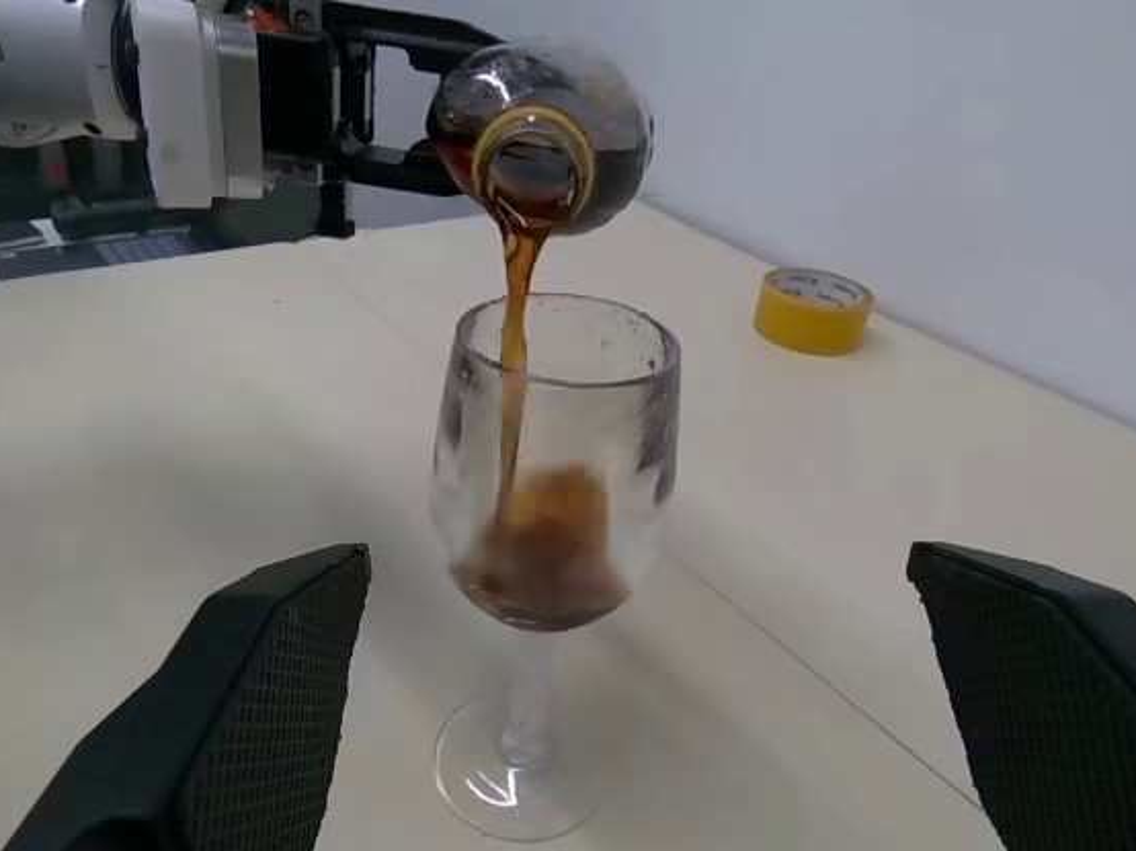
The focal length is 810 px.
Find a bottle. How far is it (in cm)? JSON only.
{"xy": [575, 138], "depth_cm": 19.8}
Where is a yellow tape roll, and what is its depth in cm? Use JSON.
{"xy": [810, 312], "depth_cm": 59.8}
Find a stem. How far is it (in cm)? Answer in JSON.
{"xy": [523, 743], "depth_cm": 31.3}
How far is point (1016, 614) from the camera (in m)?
0.080
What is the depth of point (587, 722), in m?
0.325
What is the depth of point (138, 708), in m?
0.064
